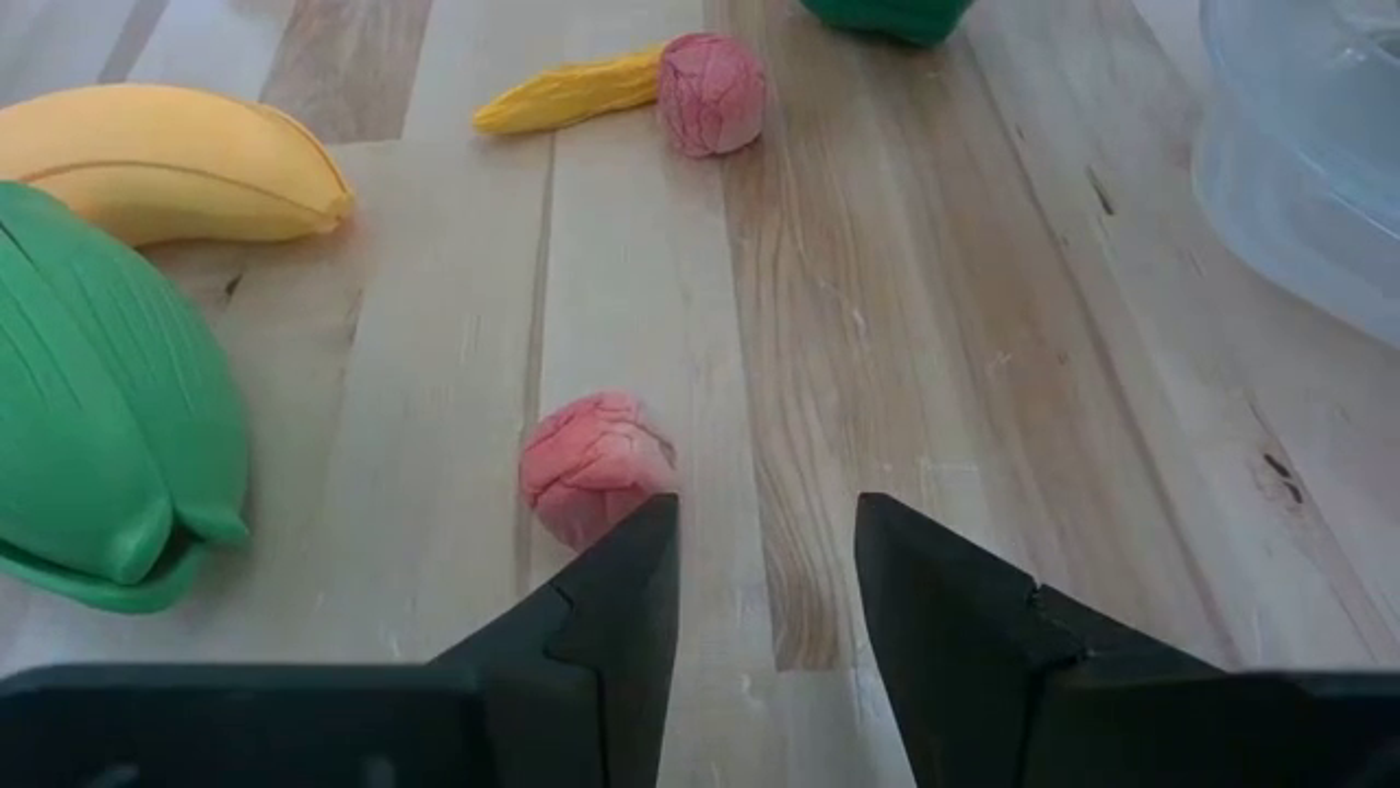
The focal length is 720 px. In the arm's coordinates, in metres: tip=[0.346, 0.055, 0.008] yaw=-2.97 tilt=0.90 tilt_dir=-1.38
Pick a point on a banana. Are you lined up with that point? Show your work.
Banana: pixel (171, 163)
Where the gripper would land, going straight down: (765, 573)
Error right in the image ≈ -0.128 m
Error up in the image ≈ 0.084 m
Image right, in the arm's axes = (cos(yaw), sin(yaw)) = (cos(-2.97), sin(-2.97)) = (-0.985, -0.171)
Image up, in the arm's axes = (-sin(yaw), cos(yaw)) = (0.171, -0.985)
Move = error right × image right + error up × image up = -0.128 × (-0.985, -0.171) + 0.084 × (0.171, -0.985) = (0.140, -0.061) m
Goal = tip + move = (0.346, 0.055) + (0.140, -0.061) = (0.486, -0.006) m
Length of the move = √(0.140² + (-0.061)²) = 0.153 m
Lined up (within 0.02 m)? 0.153 ≥ 0.02, so no
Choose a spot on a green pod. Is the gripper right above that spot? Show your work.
Green pod: pixel (123, 438)
Where the gripper would land, going straight down: (765, 573)
Error right in the image ≈ -0.103 m
Error up in the image ≈ 0.012 m
Image right, in the arm's axes = (cos(yaw), sin(yaw)) = (cos(-2.97), sin(-2.97)) = (-0.985, -0.171)
Image up, in the arm's axes = (-sin(yaw), cos(yaw)) = (0.171, -0.985)
Move = error right × image right + error up × image up = -0.103 × (-0.985, -0.171) + 0.012 × (0.171, -0.985) = (0.104, 0.006) m
Goal = tip + move = (0.346, 0.055) + (0.104, 0.006) = (0.450, 0.061) m
Length of the move = √(0.104² + 0.006²) = 0.104 m
Lined up (within 0.02 m)? 0.104 ≥ 0.02, so no
